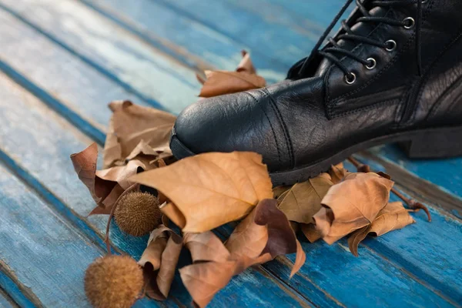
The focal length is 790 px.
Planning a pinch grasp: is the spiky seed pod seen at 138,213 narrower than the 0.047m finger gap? yes
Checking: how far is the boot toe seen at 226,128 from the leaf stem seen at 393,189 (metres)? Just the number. 0.132
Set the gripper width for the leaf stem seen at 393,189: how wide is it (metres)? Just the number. 0.003
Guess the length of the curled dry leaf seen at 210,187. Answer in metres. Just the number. 0.080
